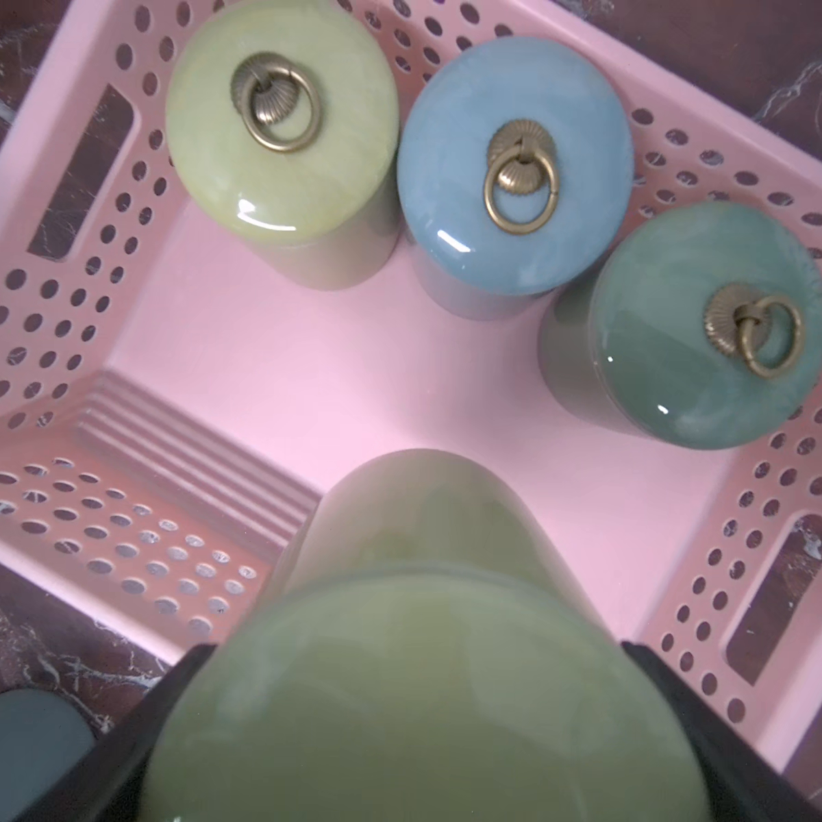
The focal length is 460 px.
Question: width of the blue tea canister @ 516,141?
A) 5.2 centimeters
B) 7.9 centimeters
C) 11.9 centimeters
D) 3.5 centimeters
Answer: B) 7.9 centimeters

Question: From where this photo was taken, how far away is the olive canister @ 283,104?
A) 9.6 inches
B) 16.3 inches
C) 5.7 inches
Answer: C) 5.7 inches

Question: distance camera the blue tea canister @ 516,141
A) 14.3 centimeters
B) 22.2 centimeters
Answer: A) 14.3 centimeters

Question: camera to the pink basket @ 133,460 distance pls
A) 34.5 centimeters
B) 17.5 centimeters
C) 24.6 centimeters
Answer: C) 24.6 centimeters

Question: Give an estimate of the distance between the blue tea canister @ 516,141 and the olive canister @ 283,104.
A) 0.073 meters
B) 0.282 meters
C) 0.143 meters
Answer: A) 0.073 meters

